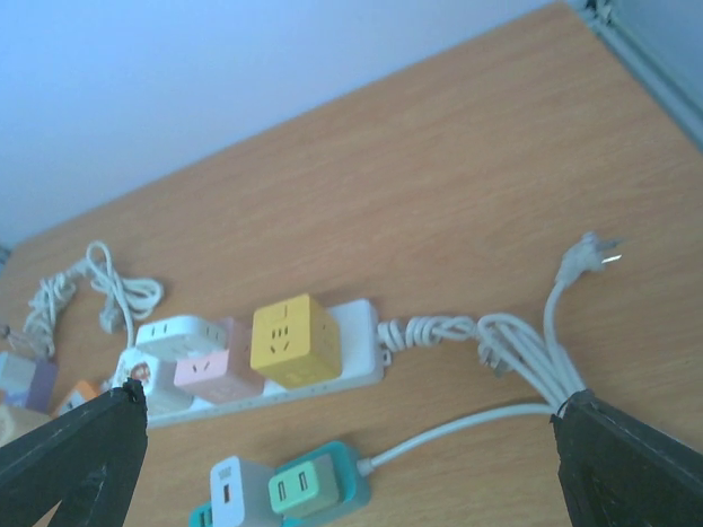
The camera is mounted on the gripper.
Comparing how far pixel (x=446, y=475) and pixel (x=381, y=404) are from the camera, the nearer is pixel (x=446, y=475).
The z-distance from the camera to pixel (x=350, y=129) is 0.653 m.
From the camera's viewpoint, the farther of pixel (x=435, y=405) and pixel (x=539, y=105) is pixel (x=539, y=105).
